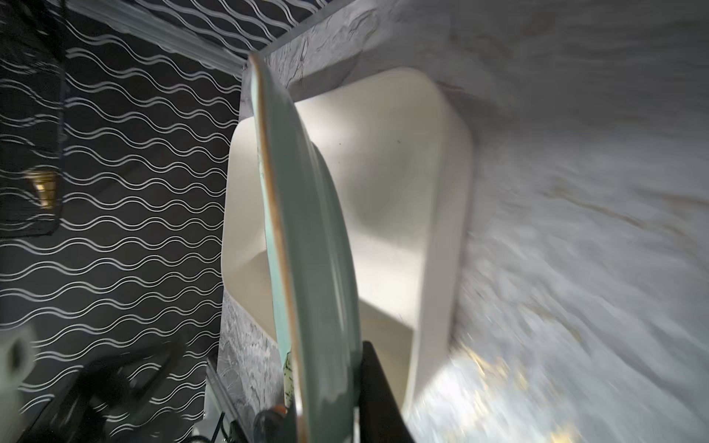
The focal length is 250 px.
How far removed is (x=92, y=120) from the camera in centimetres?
47.3

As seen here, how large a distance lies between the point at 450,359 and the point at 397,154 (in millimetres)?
188

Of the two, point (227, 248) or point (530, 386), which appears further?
point (227, 248)

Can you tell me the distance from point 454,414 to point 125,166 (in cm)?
67.4

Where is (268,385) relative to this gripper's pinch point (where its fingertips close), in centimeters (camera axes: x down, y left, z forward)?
(23.7, 13.1, 35.1)

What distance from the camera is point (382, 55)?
0.932 feet

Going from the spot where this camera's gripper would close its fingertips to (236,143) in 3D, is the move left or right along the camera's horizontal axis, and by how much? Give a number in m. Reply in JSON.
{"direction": "left", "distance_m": 0.163}

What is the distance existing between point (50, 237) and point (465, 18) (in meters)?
0.717

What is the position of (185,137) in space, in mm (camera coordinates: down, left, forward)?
(-169, 366, 582)

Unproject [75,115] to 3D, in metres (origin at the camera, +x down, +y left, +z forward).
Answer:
(-0.172, 0.493, 0.458)

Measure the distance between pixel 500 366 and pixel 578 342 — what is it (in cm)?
5.4

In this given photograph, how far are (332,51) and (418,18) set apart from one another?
13.5 cm

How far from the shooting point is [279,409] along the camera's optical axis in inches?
14.67

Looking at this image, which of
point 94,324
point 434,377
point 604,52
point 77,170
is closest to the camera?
point 604,52

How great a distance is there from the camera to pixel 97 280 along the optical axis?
508 mm

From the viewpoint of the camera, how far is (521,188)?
0.184 meters

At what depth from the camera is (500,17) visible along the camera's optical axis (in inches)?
7.79

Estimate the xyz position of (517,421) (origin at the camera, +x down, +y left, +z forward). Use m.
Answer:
(0.142, -0.128, 0.181)

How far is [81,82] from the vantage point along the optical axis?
1.503 feet

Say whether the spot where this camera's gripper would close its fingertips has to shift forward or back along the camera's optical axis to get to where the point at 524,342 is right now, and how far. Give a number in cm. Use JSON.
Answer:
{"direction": "forward", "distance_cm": 8.5}

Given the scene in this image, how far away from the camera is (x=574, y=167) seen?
0.537 feet

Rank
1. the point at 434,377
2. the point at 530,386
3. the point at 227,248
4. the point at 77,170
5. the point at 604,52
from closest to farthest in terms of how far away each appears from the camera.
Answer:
1. the point at 604,52
2. the point at 530,386
3. the point at 434,377
4. the point at 227,248
5. the point at 77,170

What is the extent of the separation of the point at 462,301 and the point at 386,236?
0.093m

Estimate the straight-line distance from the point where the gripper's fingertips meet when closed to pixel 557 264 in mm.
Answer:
165

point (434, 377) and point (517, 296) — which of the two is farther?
point (434, 377)

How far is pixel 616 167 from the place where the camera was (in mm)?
150

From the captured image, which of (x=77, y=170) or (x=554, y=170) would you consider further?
(x=77, y=170)
